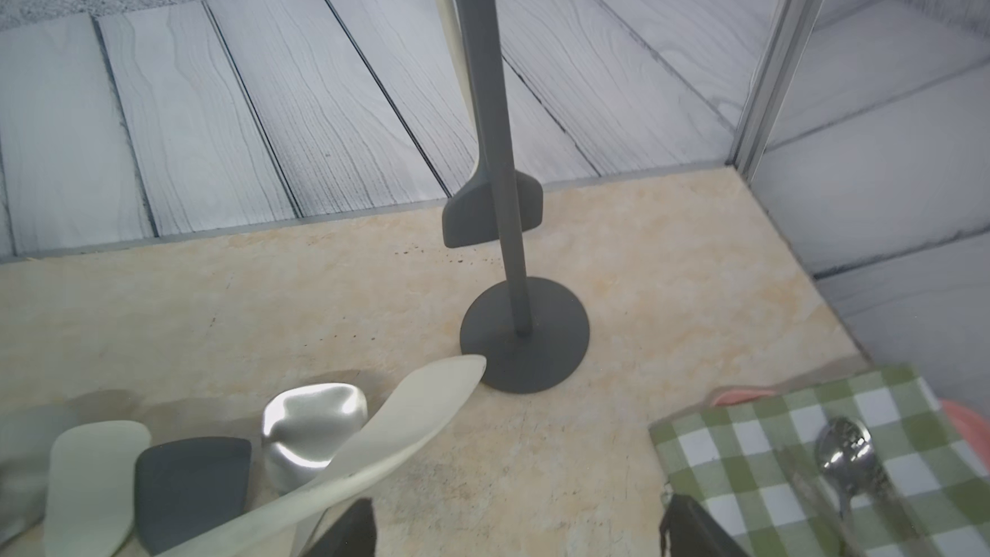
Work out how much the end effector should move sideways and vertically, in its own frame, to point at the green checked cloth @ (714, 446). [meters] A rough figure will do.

right 0.15, down 0.15

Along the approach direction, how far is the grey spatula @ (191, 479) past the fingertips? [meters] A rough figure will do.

0.15

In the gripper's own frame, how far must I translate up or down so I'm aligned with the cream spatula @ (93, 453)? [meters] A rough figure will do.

down 0.17

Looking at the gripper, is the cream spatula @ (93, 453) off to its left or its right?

left

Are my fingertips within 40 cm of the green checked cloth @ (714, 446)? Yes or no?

Yes.

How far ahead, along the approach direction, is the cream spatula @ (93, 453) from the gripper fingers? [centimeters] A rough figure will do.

17

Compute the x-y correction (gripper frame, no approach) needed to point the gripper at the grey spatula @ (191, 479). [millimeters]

left 275, down 181

